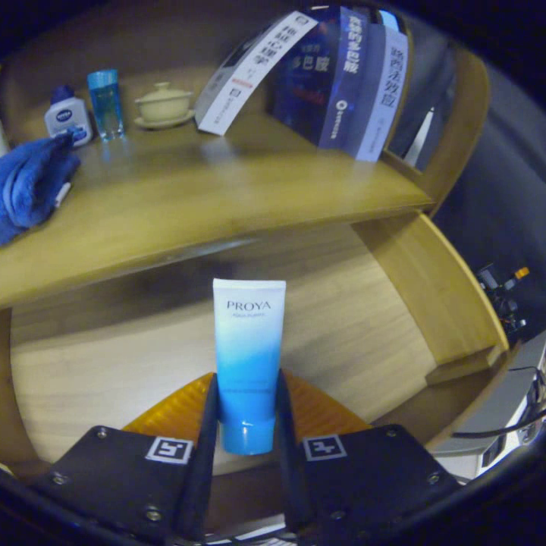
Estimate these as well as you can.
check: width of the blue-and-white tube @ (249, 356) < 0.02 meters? no
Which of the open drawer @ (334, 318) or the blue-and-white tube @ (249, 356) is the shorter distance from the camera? blue-and-white tube
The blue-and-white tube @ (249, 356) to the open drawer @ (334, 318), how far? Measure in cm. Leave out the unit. 14.9
